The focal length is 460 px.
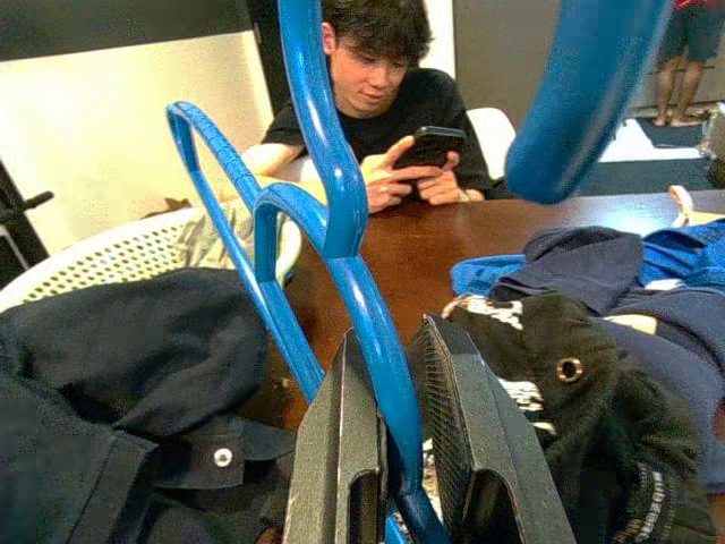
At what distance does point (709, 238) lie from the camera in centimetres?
44.8

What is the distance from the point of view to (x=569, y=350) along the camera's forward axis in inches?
9.61

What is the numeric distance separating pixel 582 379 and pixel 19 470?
0.300m

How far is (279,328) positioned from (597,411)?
0.167m

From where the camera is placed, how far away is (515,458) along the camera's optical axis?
0.225 ft

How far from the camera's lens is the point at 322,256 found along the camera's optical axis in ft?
0.257

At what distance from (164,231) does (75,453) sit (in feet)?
1.220

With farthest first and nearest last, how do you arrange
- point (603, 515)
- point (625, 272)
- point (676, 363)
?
1. point (625, 272)
2. point (676, 363)
3. point (603, 515)

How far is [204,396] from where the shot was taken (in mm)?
309

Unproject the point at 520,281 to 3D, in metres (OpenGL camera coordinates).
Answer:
(0.152, -0.014, -0.438)

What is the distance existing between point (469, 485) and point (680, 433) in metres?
0.241

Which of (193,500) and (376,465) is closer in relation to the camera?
(376,465)

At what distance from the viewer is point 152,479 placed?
11.38 inches

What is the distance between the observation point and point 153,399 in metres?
0.299

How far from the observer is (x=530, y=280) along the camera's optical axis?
1.421 feet

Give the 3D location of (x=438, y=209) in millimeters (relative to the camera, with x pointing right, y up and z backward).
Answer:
(121, 90, -714)

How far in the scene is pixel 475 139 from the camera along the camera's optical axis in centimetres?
95.4

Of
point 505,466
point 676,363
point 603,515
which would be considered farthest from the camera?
point 676,363

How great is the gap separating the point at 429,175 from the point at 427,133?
3.36 inches

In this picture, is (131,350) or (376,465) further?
(131,350)

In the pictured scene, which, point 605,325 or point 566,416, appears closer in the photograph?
point 566,416

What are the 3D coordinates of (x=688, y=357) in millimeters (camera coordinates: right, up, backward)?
(215, -59, -299)

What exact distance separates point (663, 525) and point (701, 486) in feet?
0.136
